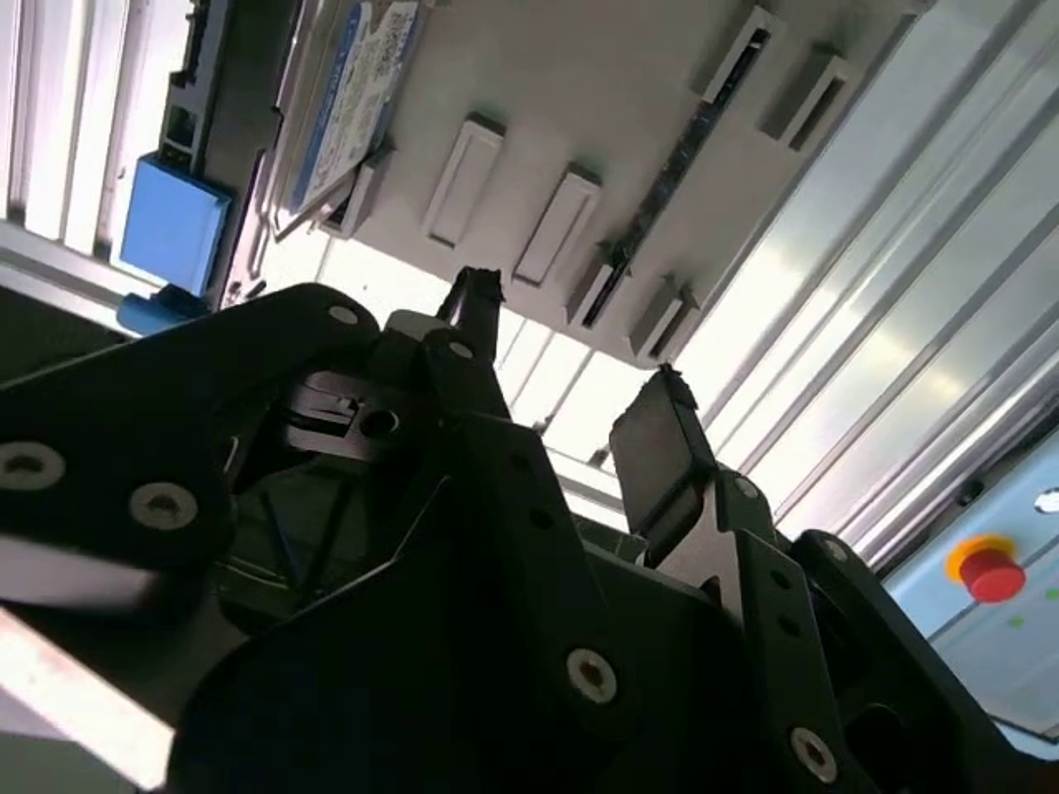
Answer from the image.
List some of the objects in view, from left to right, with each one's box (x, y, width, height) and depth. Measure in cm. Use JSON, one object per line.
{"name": "blue plastic block", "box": [121, 154, 109, 142], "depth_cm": 15.0}
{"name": "black plastic part", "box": [159, 0, 142, 308], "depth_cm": 14.1}
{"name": "red emergency stop button", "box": [960, 549, 66, 55], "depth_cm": 35.3}

